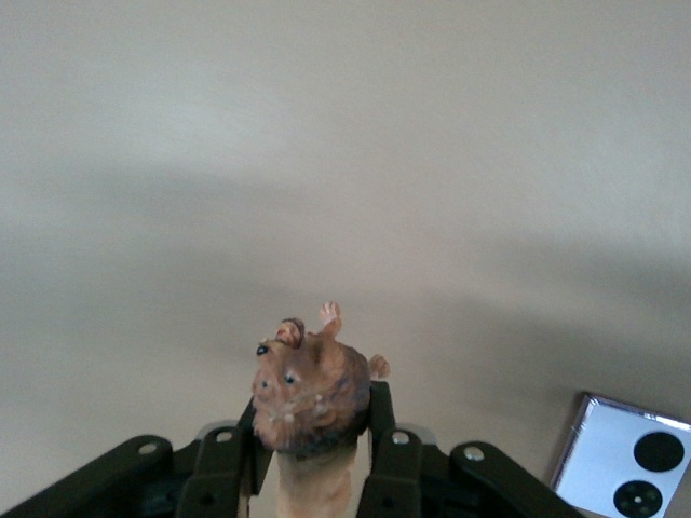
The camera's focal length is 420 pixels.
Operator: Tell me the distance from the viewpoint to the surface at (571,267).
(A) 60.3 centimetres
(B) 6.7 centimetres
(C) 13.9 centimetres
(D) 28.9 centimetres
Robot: D
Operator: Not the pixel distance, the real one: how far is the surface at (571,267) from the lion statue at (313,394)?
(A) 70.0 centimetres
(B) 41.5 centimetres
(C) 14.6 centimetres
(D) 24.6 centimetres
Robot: D
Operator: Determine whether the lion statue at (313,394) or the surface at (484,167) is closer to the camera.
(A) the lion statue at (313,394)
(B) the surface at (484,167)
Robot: A
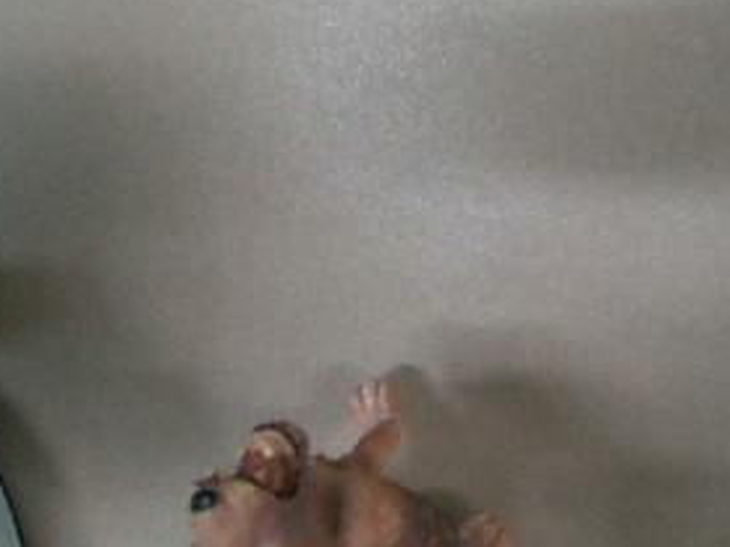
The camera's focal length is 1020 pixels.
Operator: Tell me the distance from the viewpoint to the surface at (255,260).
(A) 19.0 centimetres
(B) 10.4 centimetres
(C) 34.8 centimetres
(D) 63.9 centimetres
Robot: A
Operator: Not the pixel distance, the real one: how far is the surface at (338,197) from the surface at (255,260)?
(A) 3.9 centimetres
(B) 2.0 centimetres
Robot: B
